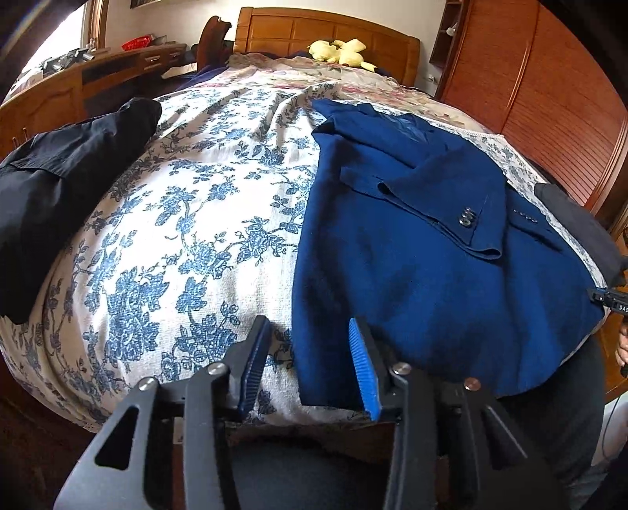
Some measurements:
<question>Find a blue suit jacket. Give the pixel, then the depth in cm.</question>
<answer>[412, 255], 15.6cm</answer>
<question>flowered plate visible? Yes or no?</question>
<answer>No</answer>
